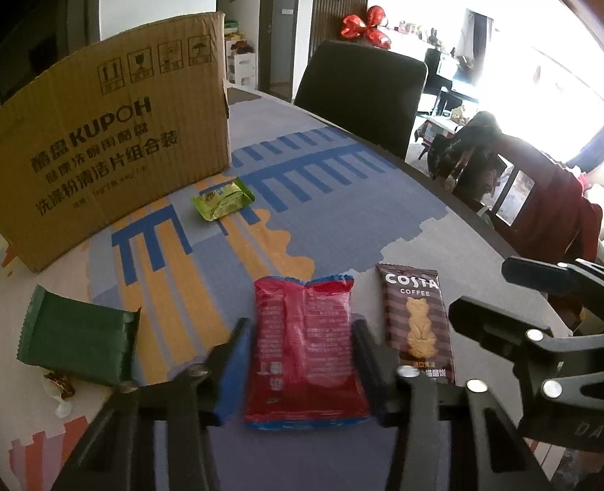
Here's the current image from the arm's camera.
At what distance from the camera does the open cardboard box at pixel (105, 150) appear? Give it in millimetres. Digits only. 123
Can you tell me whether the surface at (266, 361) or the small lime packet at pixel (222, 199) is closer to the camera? surface at (266, 361)
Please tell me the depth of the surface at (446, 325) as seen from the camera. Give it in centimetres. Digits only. 12.0
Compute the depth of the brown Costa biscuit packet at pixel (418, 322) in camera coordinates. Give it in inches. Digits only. 4.8
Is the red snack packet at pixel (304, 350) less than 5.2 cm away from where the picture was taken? no
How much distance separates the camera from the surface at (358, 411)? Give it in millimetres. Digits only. 88
